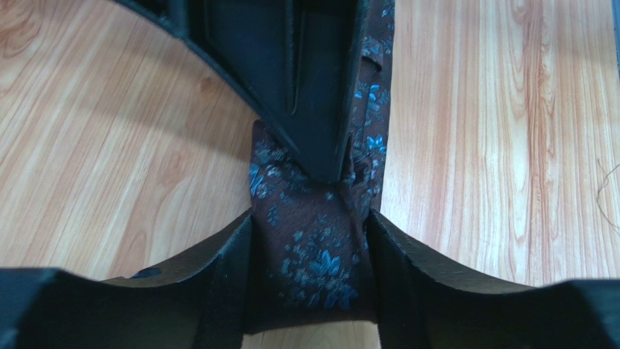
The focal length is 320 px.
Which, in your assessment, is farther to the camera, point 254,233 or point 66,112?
point 66,112

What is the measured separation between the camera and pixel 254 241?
0.419ft

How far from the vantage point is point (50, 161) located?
14.8 cm

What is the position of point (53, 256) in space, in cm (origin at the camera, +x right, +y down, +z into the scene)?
(-11.5, 3.5, 13.7)

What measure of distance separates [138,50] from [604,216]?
11.10 inches

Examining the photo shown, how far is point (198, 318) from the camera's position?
0.071 m

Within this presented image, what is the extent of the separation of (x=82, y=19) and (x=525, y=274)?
0.909ft

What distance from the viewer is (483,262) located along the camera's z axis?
6.47 inches

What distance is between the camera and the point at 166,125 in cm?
16.1

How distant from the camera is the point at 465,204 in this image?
17.2 centimetres

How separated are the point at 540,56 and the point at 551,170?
0.271ft

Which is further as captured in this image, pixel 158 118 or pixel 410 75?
pixel 410 75

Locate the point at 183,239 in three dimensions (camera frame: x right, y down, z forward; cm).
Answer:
(-6.1, 2.9, 14.7)

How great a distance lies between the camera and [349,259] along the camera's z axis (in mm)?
118

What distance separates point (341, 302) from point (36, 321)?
0.096 m

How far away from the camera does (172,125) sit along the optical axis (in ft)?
0.529

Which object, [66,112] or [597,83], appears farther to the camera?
[597,83]

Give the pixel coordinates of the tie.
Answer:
(313,277)
